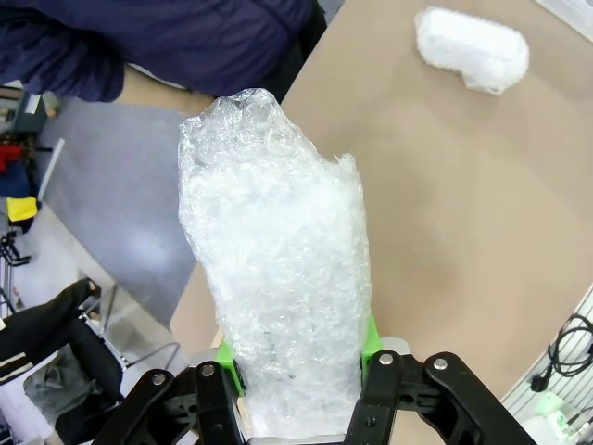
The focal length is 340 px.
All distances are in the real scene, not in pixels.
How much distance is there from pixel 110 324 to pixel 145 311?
1.332ft

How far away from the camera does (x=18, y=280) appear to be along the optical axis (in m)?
2.454

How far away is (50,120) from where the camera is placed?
2.002 meters

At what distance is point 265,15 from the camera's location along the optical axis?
488 millimetres

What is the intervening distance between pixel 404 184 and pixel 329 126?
0.469 feet

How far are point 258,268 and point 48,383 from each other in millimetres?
2030

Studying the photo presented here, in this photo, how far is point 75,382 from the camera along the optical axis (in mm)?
1462

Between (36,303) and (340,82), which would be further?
(36,303)

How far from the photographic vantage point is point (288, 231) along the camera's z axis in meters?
0.100

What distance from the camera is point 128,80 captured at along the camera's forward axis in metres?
0.491

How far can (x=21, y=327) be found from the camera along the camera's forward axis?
138.8 cm

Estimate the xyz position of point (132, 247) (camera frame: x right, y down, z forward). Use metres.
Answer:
(-0.998, 0.114, 1.834)

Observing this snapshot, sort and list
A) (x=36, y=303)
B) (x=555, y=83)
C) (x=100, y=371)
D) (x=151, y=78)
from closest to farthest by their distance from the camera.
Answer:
1. (x=555, y=83)
2. (x=151, y=78)
3. (x=100, y=371)
4. (x=36, y=303)

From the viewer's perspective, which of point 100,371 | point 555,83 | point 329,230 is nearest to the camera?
point 329,230

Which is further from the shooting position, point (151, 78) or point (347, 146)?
point (151, 78)

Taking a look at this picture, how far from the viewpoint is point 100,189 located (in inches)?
73.80

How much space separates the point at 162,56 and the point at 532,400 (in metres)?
1.018

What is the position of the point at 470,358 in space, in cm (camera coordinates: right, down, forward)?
(28.2, 21.5, 47.8)

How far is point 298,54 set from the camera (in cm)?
65.2

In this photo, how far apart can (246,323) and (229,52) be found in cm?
52.4

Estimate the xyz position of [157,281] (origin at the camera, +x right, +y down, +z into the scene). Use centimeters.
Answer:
(-82.1, 30.8, 180.4)

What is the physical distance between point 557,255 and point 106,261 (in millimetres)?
2254

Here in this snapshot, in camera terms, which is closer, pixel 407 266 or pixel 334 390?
pixel 334 390
